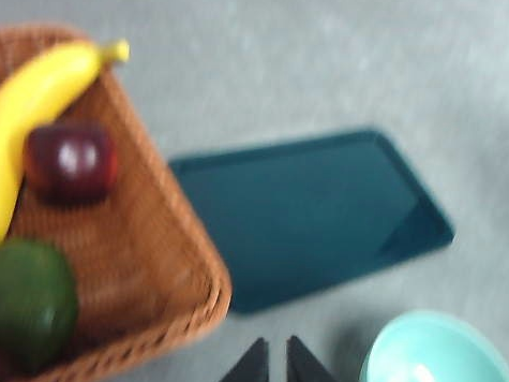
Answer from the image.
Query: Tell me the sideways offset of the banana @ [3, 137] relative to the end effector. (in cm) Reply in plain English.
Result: That's 19.2 centimetres left.
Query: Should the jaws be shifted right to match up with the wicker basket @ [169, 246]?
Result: Nope.
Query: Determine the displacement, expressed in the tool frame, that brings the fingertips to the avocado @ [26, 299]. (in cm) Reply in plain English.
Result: The TCP reaches the avocado @ [26, 299] after a tool-frame translation of 14.6 centimetres left, 6.3 centimetres down and 14.5 centimetres forward.
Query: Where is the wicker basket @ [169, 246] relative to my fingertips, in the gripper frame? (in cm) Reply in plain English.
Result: Go 7.9 centimetres left, 5.9 centimetres down and 21.7 centimetres forward.
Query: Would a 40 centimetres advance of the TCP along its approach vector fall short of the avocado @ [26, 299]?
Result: Nope.
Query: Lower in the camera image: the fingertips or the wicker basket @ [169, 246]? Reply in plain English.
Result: The fingertips are lower in the camera image.
